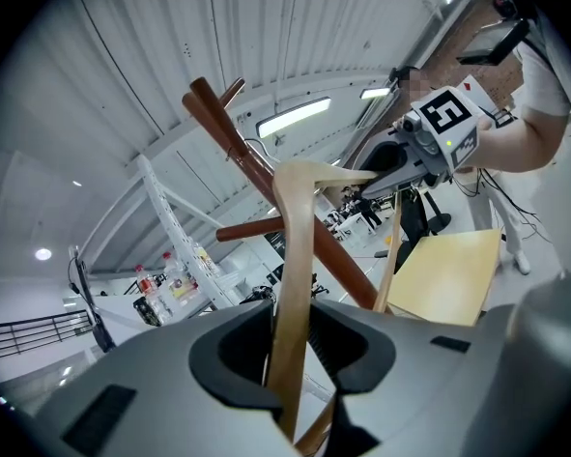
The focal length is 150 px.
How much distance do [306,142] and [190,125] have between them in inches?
111.22

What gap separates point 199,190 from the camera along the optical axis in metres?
2.191

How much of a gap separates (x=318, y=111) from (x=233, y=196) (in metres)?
2.347

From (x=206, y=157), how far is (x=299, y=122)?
176.0 centimetres

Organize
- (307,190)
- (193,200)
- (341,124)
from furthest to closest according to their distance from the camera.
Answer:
1. (341,124)
2. (193,200)
3. (307,190)

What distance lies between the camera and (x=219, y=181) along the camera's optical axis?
237.4cm

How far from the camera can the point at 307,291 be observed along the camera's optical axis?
0.296 feet

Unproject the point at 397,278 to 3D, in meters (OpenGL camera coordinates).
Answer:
(0.737, -0.330, -0.782)

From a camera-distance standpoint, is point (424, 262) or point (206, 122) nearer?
point (206, 122)

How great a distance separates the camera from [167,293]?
40.1 centimetres

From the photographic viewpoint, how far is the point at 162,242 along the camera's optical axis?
0.719m

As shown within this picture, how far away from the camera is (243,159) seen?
0.166 metres

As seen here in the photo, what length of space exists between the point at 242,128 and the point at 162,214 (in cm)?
187.1

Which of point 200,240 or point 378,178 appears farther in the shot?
point 200,240

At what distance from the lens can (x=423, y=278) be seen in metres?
0.624

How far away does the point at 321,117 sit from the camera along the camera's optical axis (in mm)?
2597

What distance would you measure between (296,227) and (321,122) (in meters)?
3.674

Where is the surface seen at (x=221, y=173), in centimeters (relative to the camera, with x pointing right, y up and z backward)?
(-105.6, 91.5, -223.7)

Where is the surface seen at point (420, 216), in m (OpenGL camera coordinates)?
(1.298, 0.121, -1.088)

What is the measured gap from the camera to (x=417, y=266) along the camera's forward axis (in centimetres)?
71.9

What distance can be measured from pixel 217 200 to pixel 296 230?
3.127 m

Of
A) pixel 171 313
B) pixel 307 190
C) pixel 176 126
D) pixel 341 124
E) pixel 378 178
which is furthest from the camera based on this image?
pixel 341 124

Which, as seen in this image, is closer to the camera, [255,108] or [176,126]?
[176,126]
